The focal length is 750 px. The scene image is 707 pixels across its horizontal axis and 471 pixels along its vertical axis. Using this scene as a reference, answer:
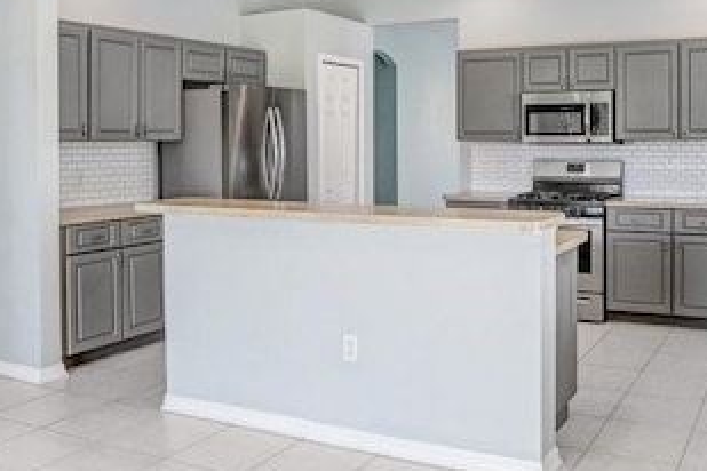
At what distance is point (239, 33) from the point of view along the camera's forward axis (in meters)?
6.60

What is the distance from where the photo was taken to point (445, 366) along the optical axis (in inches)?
125

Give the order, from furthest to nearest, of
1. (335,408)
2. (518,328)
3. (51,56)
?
(51,56), (335,408), (518,328)

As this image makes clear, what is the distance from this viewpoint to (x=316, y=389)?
3586mm

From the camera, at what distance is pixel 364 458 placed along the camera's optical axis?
3.36 m

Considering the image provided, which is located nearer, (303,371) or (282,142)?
(303,371)

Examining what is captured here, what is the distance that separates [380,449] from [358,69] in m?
4.30

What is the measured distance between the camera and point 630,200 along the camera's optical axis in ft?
18.2

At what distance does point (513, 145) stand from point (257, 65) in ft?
7.28

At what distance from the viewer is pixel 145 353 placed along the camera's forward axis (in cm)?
529

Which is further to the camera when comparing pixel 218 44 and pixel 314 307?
pixel 218 44

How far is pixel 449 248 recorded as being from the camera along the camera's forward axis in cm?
310

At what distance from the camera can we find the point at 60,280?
15.8 feet

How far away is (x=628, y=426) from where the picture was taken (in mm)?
3464

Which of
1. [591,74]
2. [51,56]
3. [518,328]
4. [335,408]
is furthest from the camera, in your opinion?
[591,74]

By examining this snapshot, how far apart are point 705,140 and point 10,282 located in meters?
4.65

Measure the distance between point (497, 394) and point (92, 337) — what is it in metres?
2.88

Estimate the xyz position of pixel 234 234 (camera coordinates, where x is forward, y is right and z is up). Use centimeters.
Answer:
(378, -54, 2)

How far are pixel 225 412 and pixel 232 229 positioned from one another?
2.87ft

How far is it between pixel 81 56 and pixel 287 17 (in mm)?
1868

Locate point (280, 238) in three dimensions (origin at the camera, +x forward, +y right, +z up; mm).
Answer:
(3620, -315, -4)

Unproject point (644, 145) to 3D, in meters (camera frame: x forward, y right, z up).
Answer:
(5.57, 2.27, 0.69)
